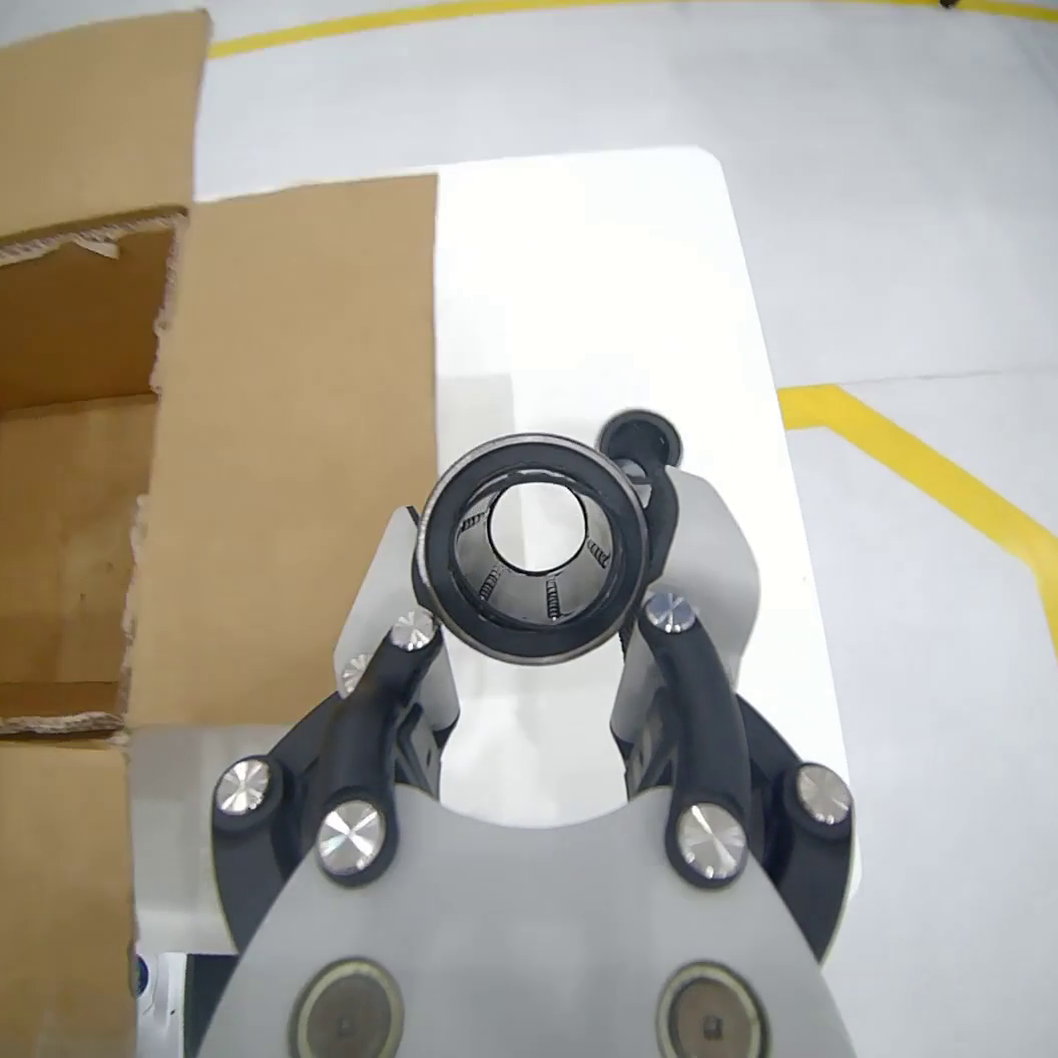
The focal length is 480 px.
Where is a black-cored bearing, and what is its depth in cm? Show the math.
Position in the image: (517, 615)
Opposite edges: (416, 549), (647, 549)
Apparent span = 647 − 416 = 231 px
Real span ≈ 4.9 cm
Depth = focal length × real span / apparent span = 480 × 4.9 / 231 = 10.2 cm
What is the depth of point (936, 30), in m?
1.346
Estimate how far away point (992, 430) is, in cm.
97.0
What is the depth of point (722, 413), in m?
0.358
